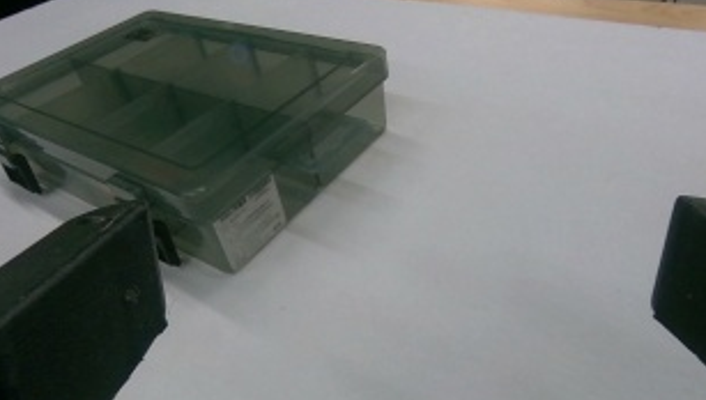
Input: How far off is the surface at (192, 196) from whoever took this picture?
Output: 18.4 centimeters
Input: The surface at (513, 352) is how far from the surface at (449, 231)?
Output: 6.4 centimeters
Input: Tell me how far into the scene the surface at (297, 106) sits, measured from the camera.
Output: 22.3 centimeters
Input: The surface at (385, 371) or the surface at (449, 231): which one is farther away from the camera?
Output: the surface at (449, 231)
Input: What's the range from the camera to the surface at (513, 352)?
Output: 16.5 centimeters
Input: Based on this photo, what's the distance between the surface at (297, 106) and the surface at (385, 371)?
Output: 11.9 centimeters
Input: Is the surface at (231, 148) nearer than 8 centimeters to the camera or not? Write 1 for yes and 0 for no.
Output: 0
